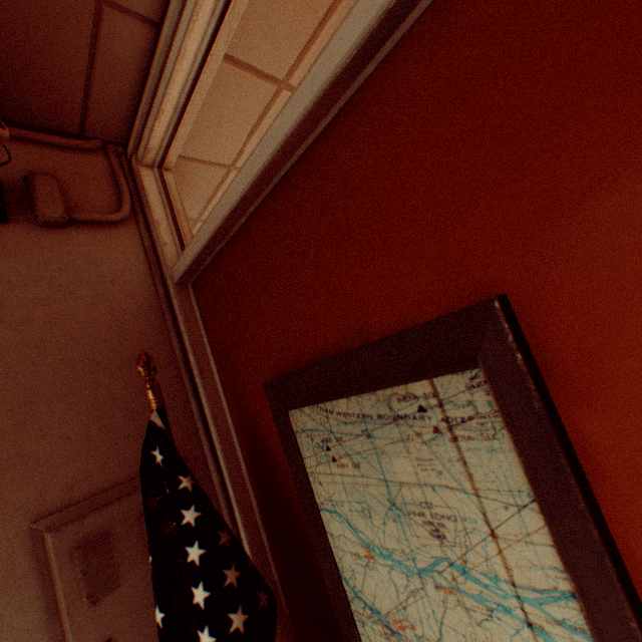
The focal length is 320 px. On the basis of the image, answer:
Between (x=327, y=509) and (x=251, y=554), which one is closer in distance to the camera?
(x=327, y=509)

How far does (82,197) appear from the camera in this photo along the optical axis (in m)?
1.29

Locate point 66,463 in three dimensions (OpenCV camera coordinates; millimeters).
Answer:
(-797, 448, 1006)

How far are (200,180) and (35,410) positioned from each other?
136cm

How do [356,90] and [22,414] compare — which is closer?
[356,90]

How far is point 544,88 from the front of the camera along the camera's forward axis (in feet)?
1.50

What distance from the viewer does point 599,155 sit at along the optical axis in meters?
0.43

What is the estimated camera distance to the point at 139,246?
1373 millimetres

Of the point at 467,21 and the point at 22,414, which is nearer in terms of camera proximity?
the point at 467,21

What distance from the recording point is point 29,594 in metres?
0.87

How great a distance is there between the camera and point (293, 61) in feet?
4.31

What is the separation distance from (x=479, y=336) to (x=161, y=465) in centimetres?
90

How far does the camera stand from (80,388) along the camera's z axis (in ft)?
3.57

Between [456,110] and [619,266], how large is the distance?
0.35m

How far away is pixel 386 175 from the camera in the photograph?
25.6 inches

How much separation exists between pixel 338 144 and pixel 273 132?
0.58ft

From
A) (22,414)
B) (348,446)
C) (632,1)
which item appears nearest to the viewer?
(632,1)

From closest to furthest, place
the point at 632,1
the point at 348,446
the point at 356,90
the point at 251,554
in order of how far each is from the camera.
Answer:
the point at 632,1
the point at 356,90
the point at 348,446
the point at 251,554

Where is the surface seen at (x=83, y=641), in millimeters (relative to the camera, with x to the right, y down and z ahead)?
(-664, 897, 898)

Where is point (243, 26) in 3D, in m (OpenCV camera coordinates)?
(-0.27, -1.03, 1.12)

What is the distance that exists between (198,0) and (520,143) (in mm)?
1021

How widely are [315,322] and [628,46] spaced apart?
703 mm

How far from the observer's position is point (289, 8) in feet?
3.67
